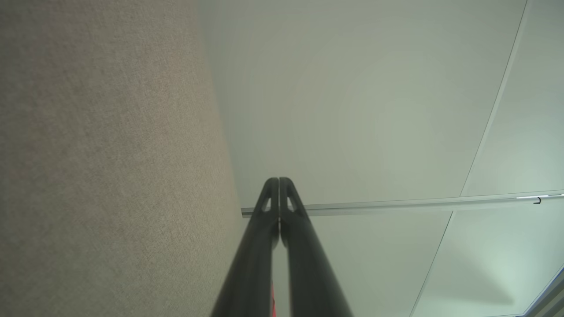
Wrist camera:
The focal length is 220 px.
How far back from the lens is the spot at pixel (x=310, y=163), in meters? 0.865 m
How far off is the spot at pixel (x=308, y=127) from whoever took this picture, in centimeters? 79.4 cm
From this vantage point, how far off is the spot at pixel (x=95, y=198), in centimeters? 15.1 cm
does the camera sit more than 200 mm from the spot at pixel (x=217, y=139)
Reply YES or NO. YES
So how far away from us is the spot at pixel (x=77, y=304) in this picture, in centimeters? 13.5 cm
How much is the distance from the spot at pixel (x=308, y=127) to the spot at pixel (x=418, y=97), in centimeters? 39.1 cm
